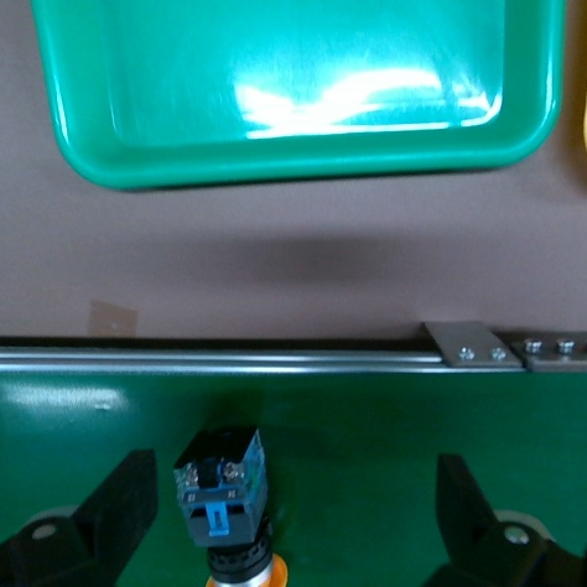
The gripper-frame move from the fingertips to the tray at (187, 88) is 66 mm left, 158 mm up and 113 mm forward.
